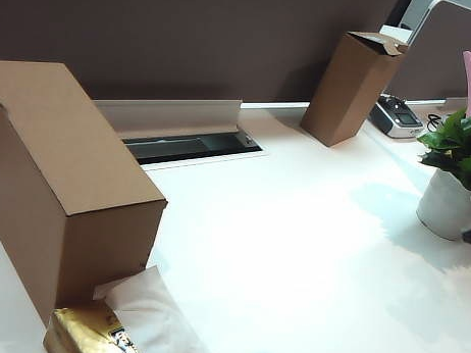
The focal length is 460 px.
Query: To centre the brown box at (365, 62), which direction would be counterproductive to pan, right or left?
Result: Left
Query: Which direction, right or left, would you tug the brown box at (365, 62) to get it farther from the middle of the image?
Result: Right
